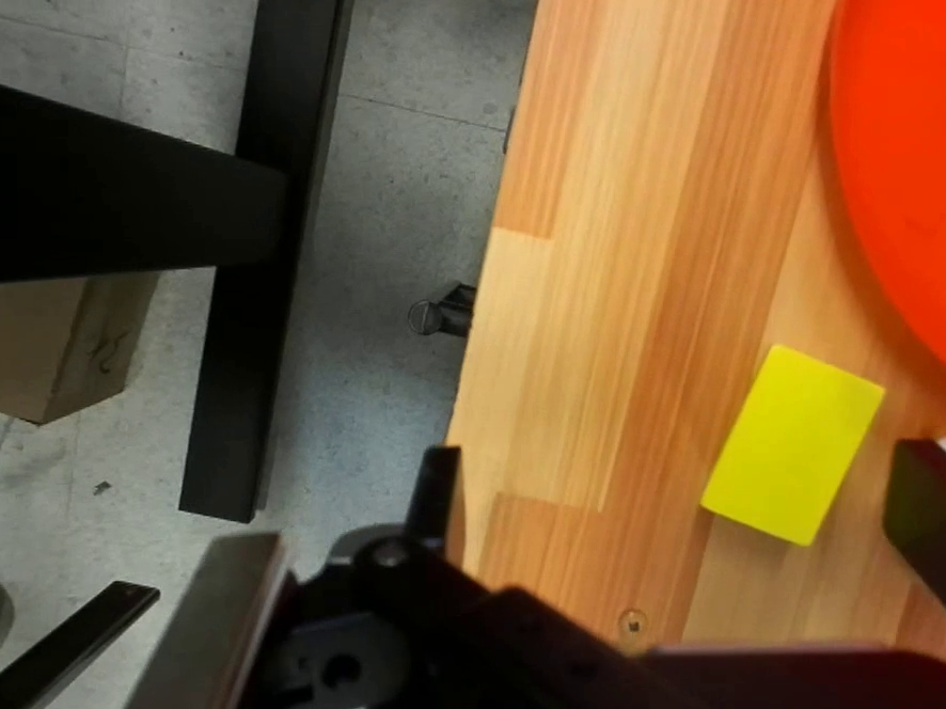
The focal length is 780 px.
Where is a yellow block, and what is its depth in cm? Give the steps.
Pixel: (794, 445)
Opposite edges: (754, 528), (830, 365)
Size in the image = √((830 - 754)² + (528 - 365)²) = 180 px
True size ≈ 4.1 cm
Depth = focal length × true size / size in the image = 780 × 4.1 / 180 = 17.8 cm
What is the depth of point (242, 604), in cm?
9.6
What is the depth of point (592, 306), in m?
0.208
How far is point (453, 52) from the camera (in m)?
0.734
